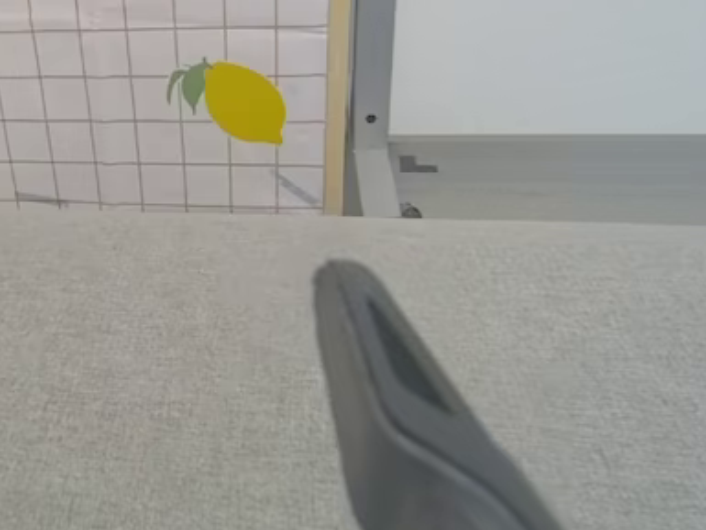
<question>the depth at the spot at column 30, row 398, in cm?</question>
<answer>30.6 cm</answer>
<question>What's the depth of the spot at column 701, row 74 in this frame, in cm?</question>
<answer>105.7 cm</answer>
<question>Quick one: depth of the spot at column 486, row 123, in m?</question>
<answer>1.085 m</answer>
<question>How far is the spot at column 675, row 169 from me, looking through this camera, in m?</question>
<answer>1.127 m</answer>
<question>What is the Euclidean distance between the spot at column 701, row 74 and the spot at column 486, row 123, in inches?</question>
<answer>8.4 in</answer>
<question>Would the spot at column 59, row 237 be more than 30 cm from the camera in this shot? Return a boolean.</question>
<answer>true</answer>
